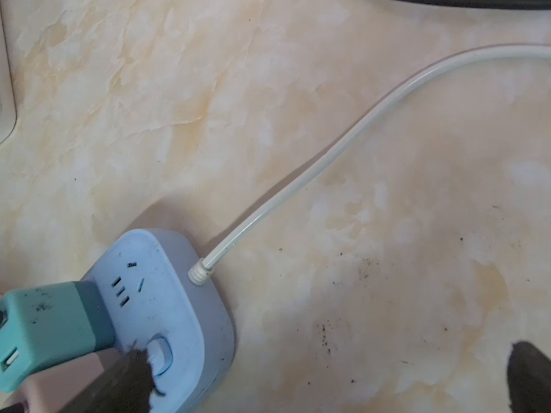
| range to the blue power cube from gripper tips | 14.2 cm |
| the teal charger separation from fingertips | 16.8 cm |
